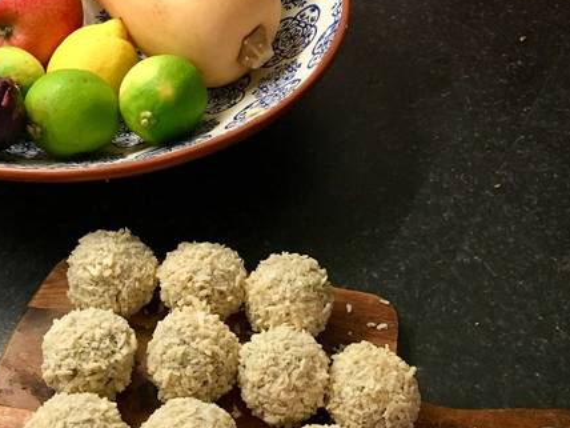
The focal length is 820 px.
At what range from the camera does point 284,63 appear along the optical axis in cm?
75

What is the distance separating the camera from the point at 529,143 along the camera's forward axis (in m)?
0.80

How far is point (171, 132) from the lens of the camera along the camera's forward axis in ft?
2.21

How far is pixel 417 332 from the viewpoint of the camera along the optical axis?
65cm

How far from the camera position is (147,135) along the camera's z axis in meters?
0.67

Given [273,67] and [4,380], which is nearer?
[4,380]

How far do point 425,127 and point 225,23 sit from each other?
23 cm

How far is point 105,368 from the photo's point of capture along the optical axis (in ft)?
1.79

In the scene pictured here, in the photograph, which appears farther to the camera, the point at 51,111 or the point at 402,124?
the point at 402,124

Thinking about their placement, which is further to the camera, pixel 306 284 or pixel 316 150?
pixel 316 150

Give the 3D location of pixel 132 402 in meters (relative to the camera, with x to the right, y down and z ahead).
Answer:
(-0.11, 0.13, 0.57)

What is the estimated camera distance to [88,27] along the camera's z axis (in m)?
0.73

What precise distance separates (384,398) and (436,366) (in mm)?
103

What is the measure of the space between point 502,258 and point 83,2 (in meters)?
0.49

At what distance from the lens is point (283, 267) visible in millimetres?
596

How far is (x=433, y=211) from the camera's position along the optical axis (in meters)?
0.73

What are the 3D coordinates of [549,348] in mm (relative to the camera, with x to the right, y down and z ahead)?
(205, 104, 641)

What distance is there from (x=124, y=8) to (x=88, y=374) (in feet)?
1.17

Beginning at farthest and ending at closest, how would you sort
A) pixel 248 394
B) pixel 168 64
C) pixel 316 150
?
pixel 316 150 > pixel 168 64 > pixel 248 394

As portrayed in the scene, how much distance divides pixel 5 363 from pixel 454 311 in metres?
0.35

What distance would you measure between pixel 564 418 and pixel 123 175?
0.36 metres

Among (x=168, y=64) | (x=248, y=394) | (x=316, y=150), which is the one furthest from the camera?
(x=316, y=150)

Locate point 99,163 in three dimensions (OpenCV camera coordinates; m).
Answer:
(-0.14, -0.04, 0.64)
